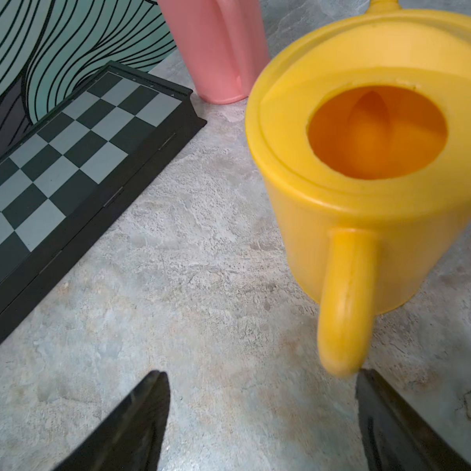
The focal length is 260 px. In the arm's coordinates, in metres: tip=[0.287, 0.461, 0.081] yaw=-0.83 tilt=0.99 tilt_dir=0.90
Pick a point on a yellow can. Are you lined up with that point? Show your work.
Yellow can: at (389, 198)
Going straight down, the gripper lands at: (286, 386)
Gap right in the image ~ 0.048 m
Gap up in the image ~ 0.045 m
Image right, in the arm's axes = (cos(yaw), sin(yaw)) = (cos(-0.83), sin(-0.83)) = (0.675, -0.738)
Image up, in the arm's axes = (-sin(yaw), cos(yaw)) = (0.738, 0.675)
Move = gap right * image right + gap up * image up = 0.048 * (0.675, -0.738) + 0.045 * (0.738, 0.675) = (0.066, -0.005) m
Goal = tip + move = (0.287, 0.461) + (0.066, -0.005) = (0.353, 0.456) m
Length of the move = sqrt(0.066**2 + (-0.005)**2) = 0.066 m
Lined up (within 0.02 m)? 0.066 >= 0.02, so no
